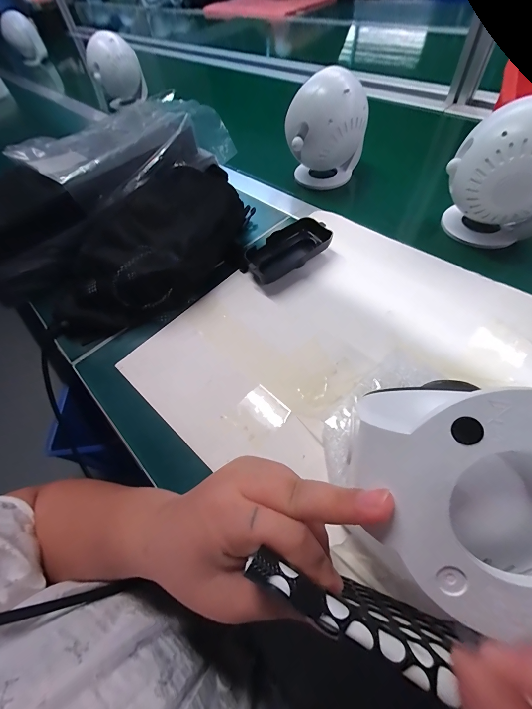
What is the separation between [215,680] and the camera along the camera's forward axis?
0.197 m

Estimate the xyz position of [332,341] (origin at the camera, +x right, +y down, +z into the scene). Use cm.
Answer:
(7.2, -1.4, 31.0)

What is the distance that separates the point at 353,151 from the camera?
447 mm

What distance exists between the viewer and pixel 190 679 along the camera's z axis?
17.7cm

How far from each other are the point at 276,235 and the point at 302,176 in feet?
0.662

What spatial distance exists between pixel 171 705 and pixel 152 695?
0.48 inches

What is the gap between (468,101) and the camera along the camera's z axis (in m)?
0.570

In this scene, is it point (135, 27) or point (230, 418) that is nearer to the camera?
point (230, 418)

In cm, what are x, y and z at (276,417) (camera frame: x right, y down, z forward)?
(1.0, 5.7, 26.4)

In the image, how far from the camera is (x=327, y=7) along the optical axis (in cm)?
119.4

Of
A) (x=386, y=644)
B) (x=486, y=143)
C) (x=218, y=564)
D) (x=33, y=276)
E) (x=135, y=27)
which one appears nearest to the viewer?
(x=386, y=644)

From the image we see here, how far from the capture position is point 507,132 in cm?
28.0

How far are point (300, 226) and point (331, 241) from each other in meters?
0.044

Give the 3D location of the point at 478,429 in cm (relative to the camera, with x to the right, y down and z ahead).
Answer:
(8.0, 2.8, 11.0)

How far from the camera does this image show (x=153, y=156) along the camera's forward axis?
393 millimetres

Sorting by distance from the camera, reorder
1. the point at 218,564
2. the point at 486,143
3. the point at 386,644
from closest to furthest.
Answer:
the point at 386,644
the point at 218,564
the point at 486,143

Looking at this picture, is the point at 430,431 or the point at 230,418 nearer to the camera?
the point at 430,431

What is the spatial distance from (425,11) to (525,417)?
2.564 meters

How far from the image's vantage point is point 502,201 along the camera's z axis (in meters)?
0.307

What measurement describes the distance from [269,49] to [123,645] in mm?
1889

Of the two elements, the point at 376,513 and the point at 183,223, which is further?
the point at 183,223

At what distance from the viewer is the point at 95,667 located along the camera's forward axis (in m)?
0.150
